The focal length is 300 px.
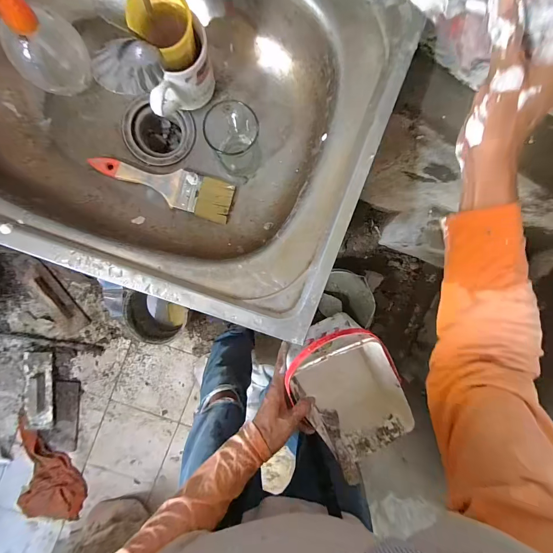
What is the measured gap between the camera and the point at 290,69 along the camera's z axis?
434 millimetres

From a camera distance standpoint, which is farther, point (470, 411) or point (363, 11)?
point (363, 11)

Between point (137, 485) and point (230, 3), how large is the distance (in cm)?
162.6

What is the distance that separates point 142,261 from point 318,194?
8.95 inches

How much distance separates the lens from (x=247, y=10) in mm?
407

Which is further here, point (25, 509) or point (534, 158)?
point (25, 509)

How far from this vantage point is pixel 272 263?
368 mm

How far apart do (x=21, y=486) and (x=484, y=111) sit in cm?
191.0

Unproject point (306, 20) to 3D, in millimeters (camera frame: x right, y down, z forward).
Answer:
(37, -320, 371)

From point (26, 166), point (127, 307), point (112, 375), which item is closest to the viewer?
point (26, 166)

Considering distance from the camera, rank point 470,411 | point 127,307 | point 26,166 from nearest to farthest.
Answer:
point 470,411
point 26,166
point 127,307

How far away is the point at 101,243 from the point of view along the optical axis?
0.348 meters

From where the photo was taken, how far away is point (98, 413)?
124.8cm

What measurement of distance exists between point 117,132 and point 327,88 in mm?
317

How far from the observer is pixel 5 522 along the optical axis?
129.1 centimetres

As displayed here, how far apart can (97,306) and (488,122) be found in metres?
1.345

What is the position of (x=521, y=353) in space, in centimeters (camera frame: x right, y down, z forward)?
(27.5, 8.7, 33.4)

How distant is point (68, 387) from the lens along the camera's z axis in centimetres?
120.7

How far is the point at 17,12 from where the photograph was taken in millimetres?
317

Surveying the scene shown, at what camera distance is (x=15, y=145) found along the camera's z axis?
0.425 metres

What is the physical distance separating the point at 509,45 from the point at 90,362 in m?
1.479

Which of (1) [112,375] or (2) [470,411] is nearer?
(2) [470,411]

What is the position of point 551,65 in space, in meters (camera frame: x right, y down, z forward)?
(0.237, -0.181, 0.255)
